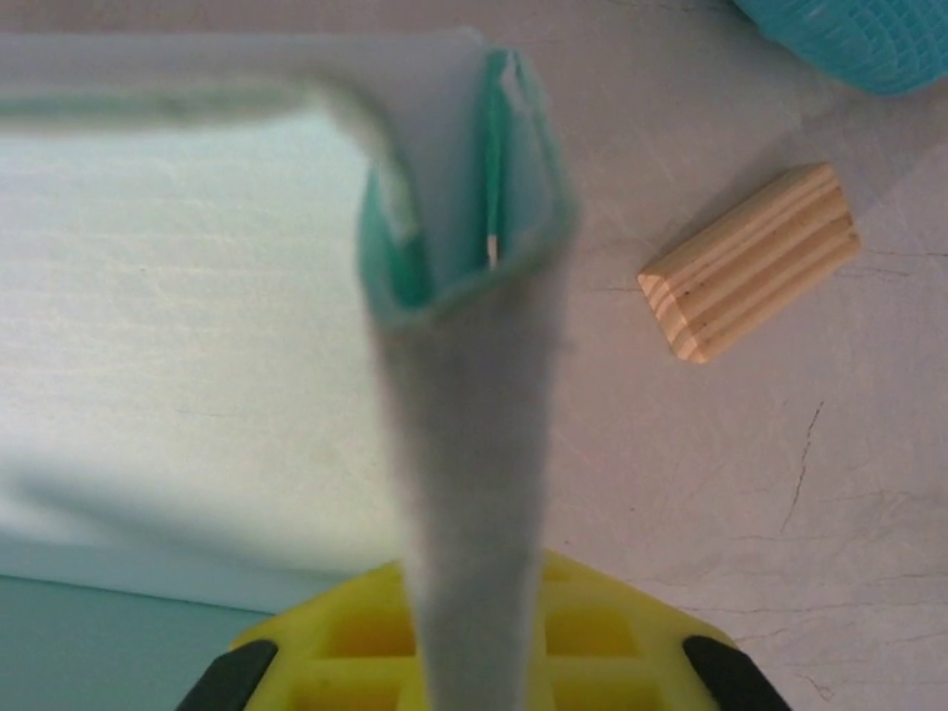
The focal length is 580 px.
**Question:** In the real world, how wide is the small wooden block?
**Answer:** 3 centimetres

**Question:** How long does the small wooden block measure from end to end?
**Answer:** 6 centimetres

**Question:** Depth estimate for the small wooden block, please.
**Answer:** 16 centimetres

